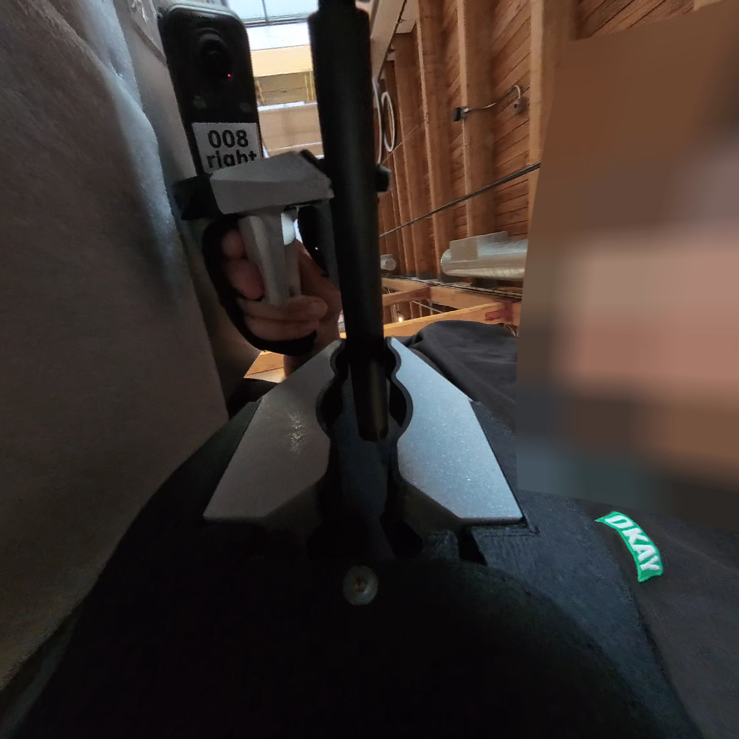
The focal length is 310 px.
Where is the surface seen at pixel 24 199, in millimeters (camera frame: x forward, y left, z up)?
(79, 87, 43)

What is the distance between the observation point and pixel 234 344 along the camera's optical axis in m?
0.24

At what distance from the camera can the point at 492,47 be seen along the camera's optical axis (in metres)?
3.27

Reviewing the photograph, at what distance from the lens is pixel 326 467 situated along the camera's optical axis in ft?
0.24

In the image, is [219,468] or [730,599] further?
[730,599]

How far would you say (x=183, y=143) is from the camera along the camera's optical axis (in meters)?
0.21

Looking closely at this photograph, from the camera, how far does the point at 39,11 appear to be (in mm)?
99

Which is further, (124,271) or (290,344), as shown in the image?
(290,344)

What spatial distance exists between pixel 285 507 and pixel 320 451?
0.055 feet

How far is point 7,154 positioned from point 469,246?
3.71 meters

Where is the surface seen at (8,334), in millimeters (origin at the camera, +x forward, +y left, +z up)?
(68, 79, 8)

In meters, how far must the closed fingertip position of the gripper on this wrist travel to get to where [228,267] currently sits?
0.08

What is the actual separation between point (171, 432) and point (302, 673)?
0.11 meters

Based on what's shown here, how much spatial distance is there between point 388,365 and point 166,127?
0.21m

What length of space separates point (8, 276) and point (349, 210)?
3.40 inches

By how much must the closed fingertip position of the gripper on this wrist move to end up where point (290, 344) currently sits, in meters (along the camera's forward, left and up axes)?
(0.059, 0.054, 0.003)

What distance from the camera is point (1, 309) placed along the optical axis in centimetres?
6.8

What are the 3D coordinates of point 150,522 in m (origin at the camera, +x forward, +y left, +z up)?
(0.064, 0.045, -0.031)

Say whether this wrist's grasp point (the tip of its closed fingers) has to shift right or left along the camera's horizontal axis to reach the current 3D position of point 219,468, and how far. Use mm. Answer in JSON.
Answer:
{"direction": "left", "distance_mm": 36}

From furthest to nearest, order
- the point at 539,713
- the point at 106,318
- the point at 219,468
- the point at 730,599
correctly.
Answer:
the point at 730,599
the point at 106,318
the point at 219,468
the point at 539,713

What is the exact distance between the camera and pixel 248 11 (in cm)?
436.4

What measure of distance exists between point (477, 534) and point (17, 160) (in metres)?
0.14

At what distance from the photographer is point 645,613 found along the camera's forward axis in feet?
0.51

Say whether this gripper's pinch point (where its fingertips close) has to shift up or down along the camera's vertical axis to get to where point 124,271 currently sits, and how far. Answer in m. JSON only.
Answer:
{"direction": "up", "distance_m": 0.021}

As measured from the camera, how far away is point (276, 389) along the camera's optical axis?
3.96 inches

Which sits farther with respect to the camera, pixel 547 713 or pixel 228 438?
pixel 228 438

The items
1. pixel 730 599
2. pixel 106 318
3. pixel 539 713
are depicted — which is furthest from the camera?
pixel 730 599
